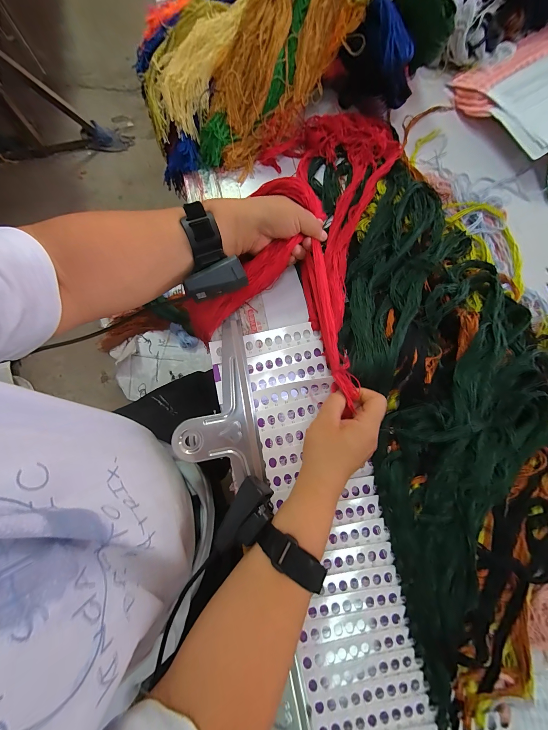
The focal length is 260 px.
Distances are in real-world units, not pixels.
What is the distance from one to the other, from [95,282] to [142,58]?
0.438m

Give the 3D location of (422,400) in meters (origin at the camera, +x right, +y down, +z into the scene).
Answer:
(0.179, 0.043, 0.317)

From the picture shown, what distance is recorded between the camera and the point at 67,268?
0.786ft

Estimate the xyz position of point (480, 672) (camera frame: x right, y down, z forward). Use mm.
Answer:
(222, 331, 284)

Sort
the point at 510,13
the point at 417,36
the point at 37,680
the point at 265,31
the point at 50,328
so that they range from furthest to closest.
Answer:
1. the point at 510,13
2. the point at 417,36
3. the point at 265,31
4. the point at 50,328
5. the point at 37,680

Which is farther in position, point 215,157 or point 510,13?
point 510,13

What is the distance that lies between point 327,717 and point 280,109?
76.8 centimetres

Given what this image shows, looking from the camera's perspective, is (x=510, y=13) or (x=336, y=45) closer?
(x=336, y=45)

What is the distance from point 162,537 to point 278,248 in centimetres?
34.1

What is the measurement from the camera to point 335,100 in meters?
0.446

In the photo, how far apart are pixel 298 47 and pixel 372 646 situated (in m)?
0.757

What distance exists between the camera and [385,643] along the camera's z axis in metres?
0.298

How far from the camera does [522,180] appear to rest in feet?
1.355

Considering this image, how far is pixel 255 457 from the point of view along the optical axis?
13.12 inches

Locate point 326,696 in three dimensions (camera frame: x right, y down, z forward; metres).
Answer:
(0.058, 0.366, 0.291)

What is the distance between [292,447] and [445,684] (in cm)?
29.7

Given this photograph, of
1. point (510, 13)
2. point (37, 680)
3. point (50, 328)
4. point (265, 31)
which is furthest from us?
point (510, 13)

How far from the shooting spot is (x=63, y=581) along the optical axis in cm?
17.1

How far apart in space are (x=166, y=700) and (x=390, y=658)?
24.6cm

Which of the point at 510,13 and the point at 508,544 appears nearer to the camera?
the point at 508,544

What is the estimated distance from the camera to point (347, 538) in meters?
0.318

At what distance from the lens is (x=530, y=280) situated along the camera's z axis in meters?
0.380

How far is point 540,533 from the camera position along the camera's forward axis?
0.306m
